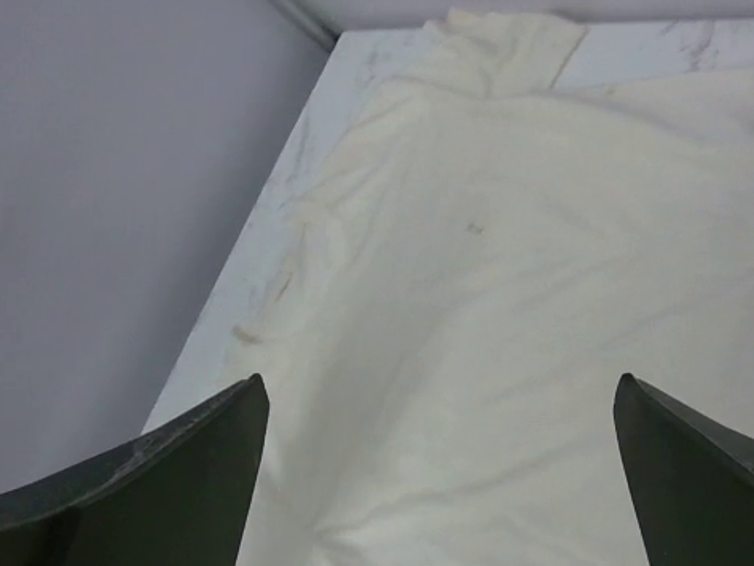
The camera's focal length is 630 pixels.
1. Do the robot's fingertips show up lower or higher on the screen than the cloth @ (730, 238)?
lower
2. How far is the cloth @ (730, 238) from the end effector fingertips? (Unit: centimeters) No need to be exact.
33 centimeters
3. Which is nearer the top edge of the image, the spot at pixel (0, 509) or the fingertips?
the fingertips
